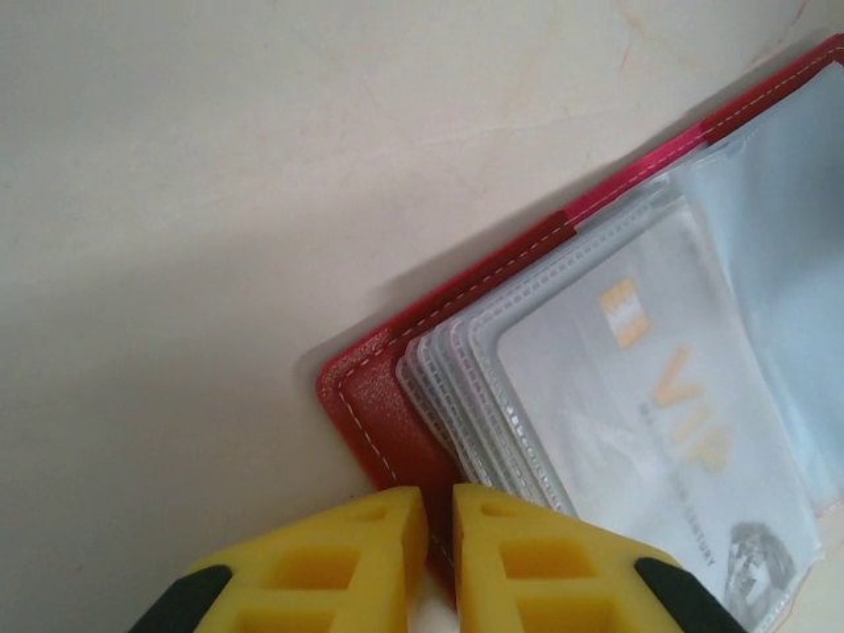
The Euclidean distance from the gripper fingertips to the card holder at column 381, row 417 is 2.0 centimeters.
